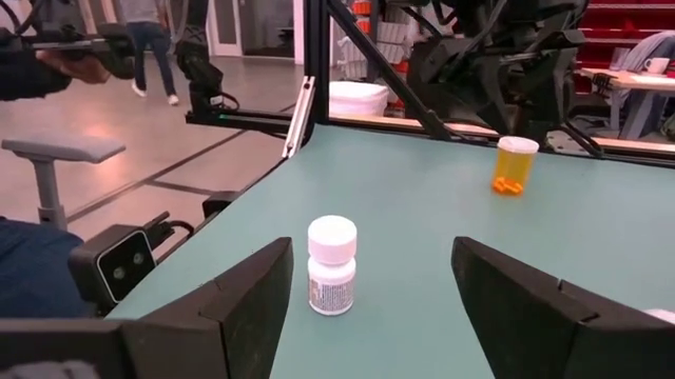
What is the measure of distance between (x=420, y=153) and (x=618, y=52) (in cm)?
263.4

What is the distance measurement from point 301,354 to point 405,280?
0.109 metres

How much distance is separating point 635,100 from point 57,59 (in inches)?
112.89

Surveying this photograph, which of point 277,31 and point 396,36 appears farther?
point 277,31

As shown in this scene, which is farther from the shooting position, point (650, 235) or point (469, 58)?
point (650, 235)

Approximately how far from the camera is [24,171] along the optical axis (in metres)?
2.211

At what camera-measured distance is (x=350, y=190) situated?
0.431 m

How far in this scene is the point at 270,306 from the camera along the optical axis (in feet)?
0.272

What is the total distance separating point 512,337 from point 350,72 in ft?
8.460

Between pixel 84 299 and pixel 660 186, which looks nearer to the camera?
pixel 84 299

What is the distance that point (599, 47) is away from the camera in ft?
10.253

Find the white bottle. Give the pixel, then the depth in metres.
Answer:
(331, 266), 0.234 metres

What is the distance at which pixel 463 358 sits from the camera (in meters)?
0.222

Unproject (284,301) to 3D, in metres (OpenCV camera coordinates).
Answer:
(-0.015, 0.031, 0.094)

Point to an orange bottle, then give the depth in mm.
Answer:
(516, 166), 415 mm

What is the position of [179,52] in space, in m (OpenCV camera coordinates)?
(-0.285, -0.249, 0.607)

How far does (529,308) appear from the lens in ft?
0.226

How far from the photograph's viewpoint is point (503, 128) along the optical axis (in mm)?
339

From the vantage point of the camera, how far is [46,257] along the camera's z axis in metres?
0.540
